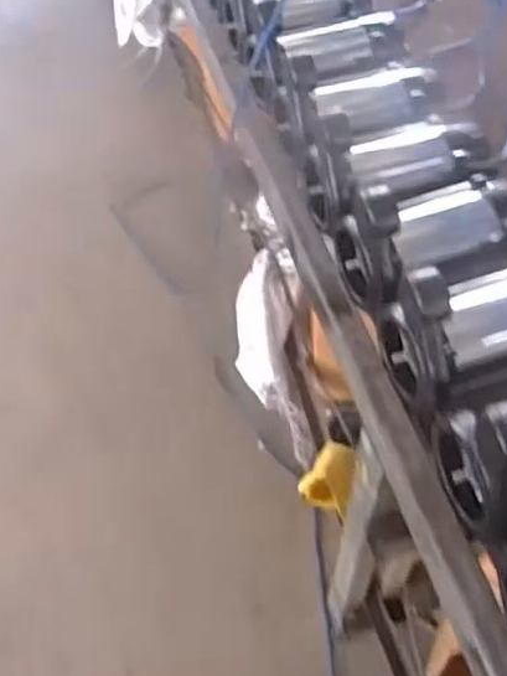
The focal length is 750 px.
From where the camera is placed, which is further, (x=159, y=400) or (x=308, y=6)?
(x=159, y=400)

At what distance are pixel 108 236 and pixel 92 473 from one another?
0.600 metres

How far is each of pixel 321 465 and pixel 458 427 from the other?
0.623 meters

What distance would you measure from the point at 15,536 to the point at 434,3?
4.311 ft

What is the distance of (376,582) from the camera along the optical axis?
4.117 ft

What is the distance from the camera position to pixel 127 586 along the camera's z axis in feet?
4.743

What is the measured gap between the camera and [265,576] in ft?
4.825

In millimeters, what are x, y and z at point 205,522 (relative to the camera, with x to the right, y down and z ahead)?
(-94, 350, 1547)

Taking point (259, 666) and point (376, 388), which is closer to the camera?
point (376, 388)

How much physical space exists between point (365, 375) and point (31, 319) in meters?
1.157

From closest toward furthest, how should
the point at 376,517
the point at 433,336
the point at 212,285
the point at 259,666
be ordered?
the point at 433,336
the point at 376,517
the point at 259,666
the point at 212,285

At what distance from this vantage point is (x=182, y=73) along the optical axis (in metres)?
2.115

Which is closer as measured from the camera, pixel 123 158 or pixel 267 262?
pixel 267 262

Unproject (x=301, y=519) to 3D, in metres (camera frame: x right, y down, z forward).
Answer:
(0.098, 0.349, 1.569)

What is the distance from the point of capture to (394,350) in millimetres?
808

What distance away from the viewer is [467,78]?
1.082 m

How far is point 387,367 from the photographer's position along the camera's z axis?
0.822 metres

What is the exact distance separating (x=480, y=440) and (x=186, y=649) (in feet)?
3.033

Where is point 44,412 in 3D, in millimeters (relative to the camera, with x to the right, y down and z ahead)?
(-460, 151, 1697)

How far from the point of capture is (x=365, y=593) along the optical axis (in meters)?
1.260

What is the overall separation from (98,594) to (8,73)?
5.854 ft

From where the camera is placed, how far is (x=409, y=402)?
0.793 metres

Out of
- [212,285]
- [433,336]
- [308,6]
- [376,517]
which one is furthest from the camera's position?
[212,285]
